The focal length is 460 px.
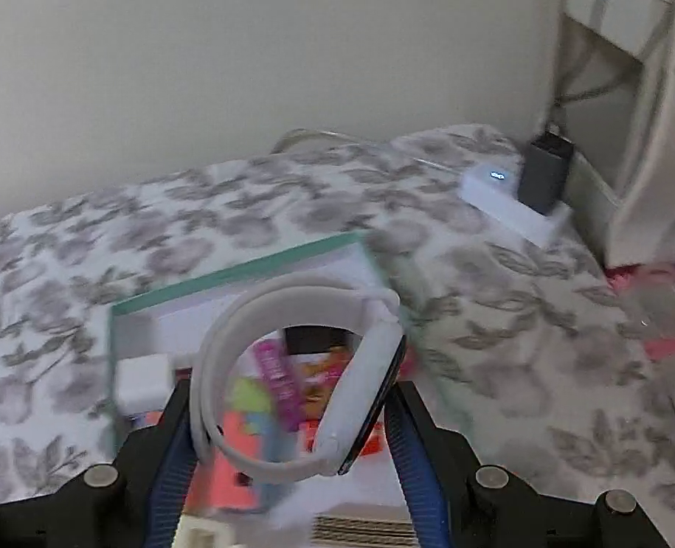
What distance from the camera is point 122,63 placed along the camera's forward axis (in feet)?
1.50

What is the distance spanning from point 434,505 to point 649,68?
45.2cm

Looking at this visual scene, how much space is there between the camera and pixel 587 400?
30.5cm

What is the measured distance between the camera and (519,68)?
0.54 metres

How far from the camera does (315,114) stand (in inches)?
21.85

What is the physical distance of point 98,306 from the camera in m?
0.40

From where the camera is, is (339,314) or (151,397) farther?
(151,397)

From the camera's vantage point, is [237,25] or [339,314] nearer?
[339,314]

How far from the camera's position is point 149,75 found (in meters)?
0.48

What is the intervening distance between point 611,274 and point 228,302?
371 mm

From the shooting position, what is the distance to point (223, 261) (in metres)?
0.43

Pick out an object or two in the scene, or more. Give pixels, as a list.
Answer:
- looped silicone band (306, 376)

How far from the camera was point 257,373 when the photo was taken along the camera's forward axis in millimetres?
342

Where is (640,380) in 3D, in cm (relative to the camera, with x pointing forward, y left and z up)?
(30.9, -25.5, -8.7)

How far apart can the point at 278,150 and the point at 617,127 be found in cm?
56.0

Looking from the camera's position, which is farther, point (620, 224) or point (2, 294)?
point (2, 294)

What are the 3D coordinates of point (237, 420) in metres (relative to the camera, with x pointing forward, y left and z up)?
(0.296, 0.067, -0.102)

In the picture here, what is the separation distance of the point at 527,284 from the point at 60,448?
42.7cm
